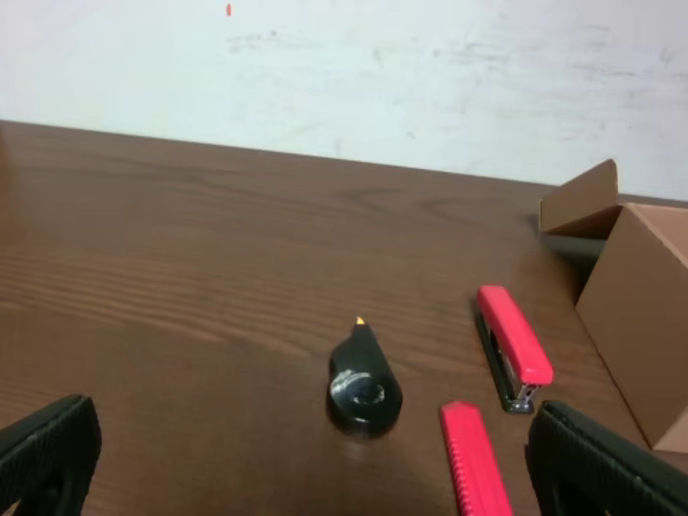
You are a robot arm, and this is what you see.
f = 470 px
closest to lens, the surface at <493, 278> or the surface at <78, 154>: The surface at <493, 278>.
Euclidean distance the surface at <598, 383> to the surface at <357, 397>: 7.1 in.
the surface at <357, 397> z distance from camera: 10.9 in.
the surface at <598, 383> camera distance: 13.2 in.
distance from camera to the surface at <231, 32>: 21.3 in.
the surface at <509, 288> z distance from camera: 16.4 in.
